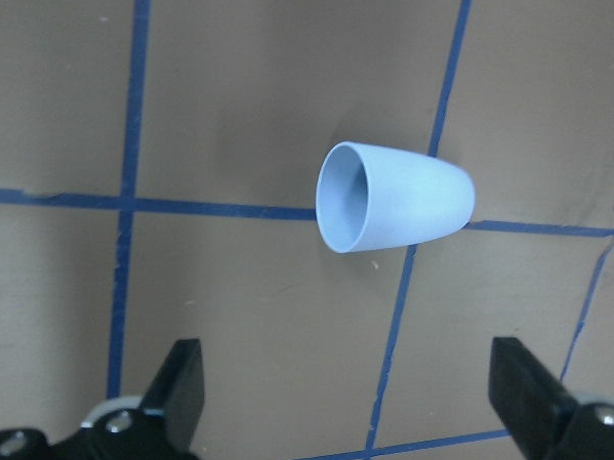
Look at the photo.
[request] How far from the camera would you say point (580,424) is?
[reply] 9.7 centimeters
[request] What's the distance between point (319,367) and point (359,86)?
[reply] 24.3 centimeters
[request] Is it the case that point (147,431) lies farther from the camera than point (457,180)? (yes/no)
[reply] No
[request] Let me know the depth of point (396,214).
[reply] 32.5 centimeters
[request] Would you say point (359,86) sits under 80 centimeters away from the camera? (yes/no)
[reply] Yes
[request] does point (221,120) exceed 50 centimeters in distance from the camera
(yes/no)
[reply] No
[request] Estimate the distance between the camera and point (319,367).
[reply] 42.8 centimeters
